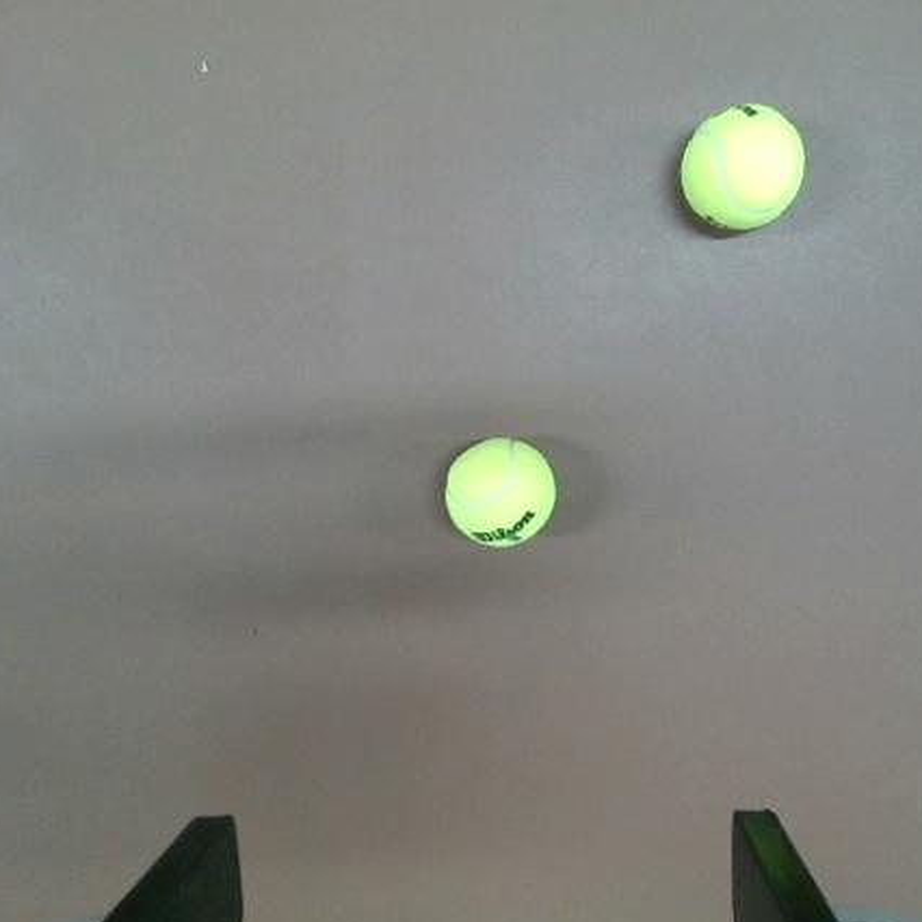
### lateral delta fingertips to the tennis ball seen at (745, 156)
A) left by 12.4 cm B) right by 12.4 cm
B

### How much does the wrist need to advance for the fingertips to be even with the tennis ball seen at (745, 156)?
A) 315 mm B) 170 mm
A

